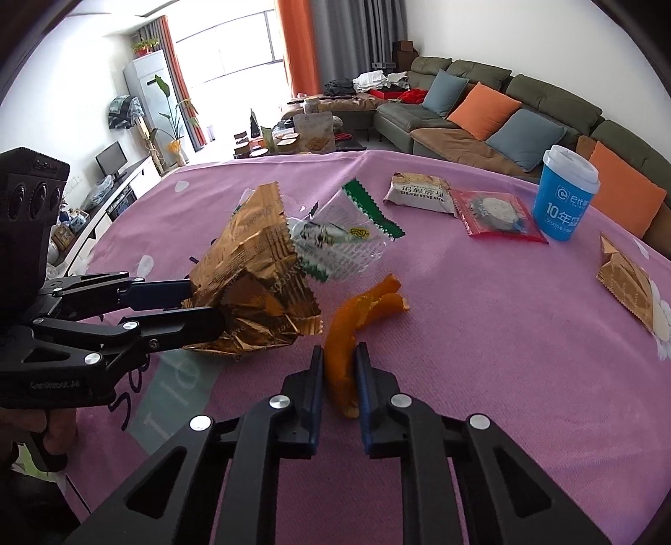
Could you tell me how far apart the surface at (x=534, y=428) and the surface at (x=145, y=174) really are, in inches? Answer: 120.3 inches.
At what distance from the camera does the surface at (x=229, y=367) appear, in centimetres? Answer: 12.8 centimetres.
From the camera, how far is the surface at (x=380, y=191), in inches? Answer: 8.4 inches.
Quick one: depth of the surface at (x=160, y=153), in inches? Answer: 88.8 inches.
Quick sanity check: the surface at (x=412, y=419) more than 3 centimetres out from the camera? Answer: Yes.
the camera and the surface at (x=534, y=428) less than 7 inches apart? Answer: Yes.
